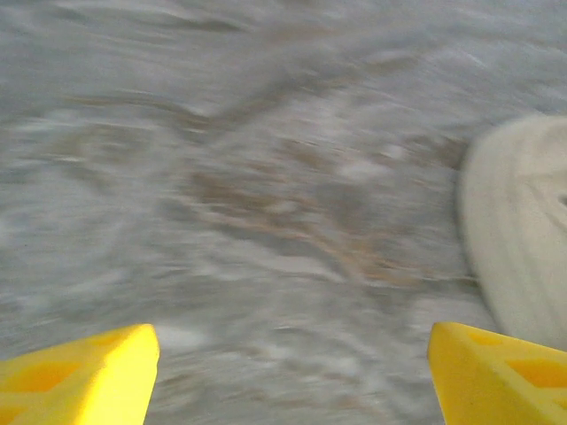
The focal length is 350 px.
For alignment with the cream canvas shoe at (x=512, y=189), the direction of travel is right.
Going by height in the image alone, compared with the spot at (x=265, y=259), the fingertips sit lower.
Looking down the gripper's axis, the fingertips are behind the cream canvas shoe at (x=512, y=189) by 5 in.
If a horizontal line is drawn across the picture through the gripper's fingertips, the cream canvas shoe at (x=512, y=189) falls above it.
